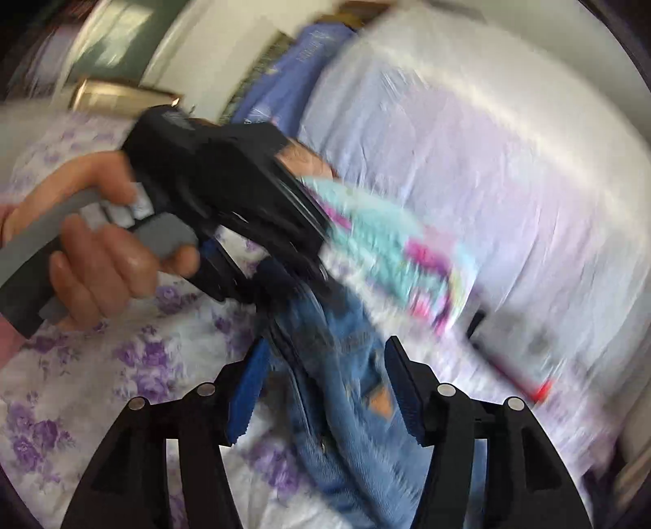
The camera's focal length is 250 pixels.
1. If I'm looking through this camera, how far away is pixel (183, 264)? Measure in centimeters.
About 11.0 cm.
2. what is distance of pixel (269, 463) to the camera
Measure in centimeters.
Roughly 11.8 cm from the viewpoint.
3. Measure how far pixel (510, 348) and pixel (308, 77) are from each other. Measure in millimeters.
Straight line: 1365 mm.
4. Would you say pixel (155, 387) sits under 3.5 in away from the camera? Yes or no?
no
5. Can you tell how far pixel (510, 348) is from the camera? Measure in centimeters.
That's 44.7 cm.
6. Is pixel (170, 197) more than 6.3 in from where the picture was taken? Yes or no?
no
